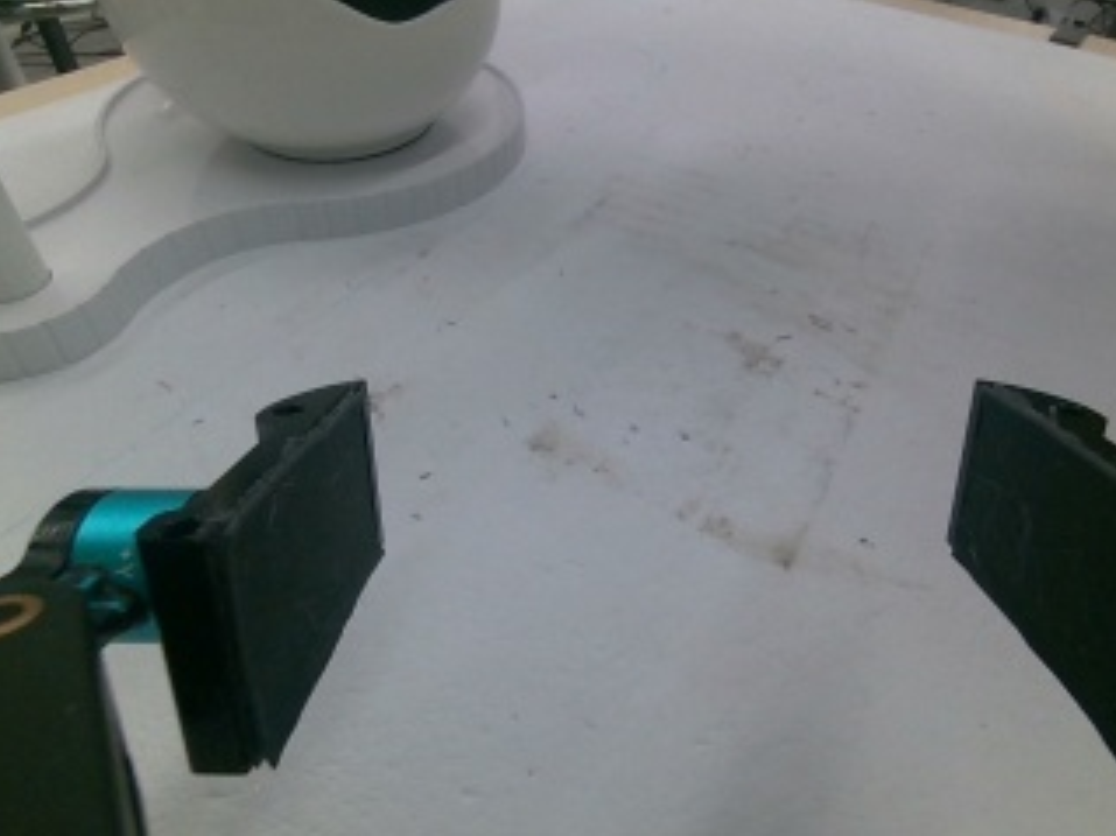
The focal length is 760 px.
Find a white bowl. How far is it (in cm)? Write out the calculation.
Location: (323, 82)
Endpoints: (152, 78), (470, 78)
Apparent size = 470 - 152 = 318 px
Actual size: about 10.5 cm
Depth = focal length * actual size / apparent size = 760 * 10.5 / 318 = 25.1 cm
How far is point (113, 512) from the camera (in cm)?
7.7
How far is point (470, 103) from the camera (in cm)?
32.9
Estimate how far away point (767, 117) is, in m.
0.369
